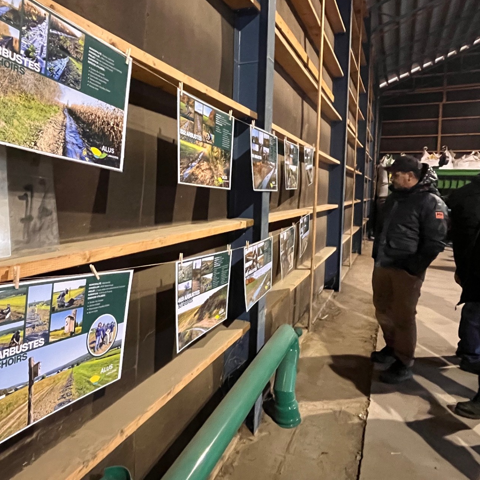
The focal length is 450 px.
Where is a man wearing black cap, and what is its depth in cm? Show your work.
Location: (404, 260)
Edges: (391, 381), (414, 158)
Size in the image = √((414 − 391)² + (381 − 158)²) = 224 px
Real size ≈ 168.2 cm
Distance from the camera = focal length × real size ÷ size in the image = 450 × 168.2 ÷ 224 = 337.9 cm
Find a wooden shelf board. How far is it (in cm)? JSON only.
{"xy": [71, 256], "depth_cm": 138.1}
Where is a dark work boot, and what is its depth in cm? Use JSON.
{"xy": [478, 408], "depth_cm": 292.6}
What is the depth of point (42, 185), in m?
1.447
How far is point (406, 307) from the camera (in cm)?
337.2
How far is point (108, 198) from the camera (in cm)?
170.9
